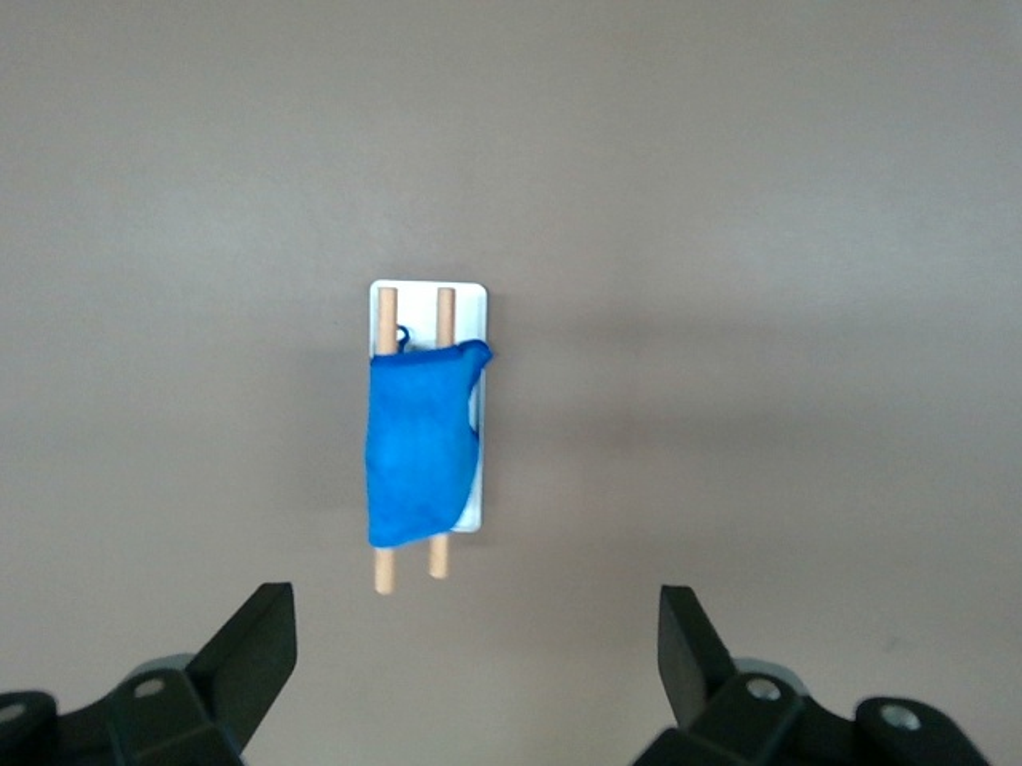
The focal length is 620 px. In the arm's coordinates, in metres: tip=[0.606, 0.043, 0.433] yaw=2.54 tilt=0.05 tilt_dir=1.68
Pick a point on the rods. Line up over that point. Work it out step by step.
Rods: pixel (384, 573)
Where the gripper would land: (490, 396)
Error right in the picture ≈ -0.088 m
Error up in the picture ≈ -0.126 m
Picture right, in the arm's axes = (cos(yaw), sin(yaw)) = (cos(2.54), sin(2.54)) = (-0.824, 0.566)
Picture up, in the arm's axes = (-sin(yaw), cos(yaw)) = (-0.566, -0.824)
Move = error right × picture right + error up × picture up = -0.088 × (-0.824, 0.566) + (-0.126) × (-0.566, -0.824) = (0.144, 0.054) m
Target = tip + move = (0.606, 0.043) + (0.144, 0.054) = (0.750, 0.097) m
Length of the move = √(0.144² + 0.054²) = 0.154 m
Lined up before moving (within 0.02 m)? 0.154 ≥ 0.02, so no
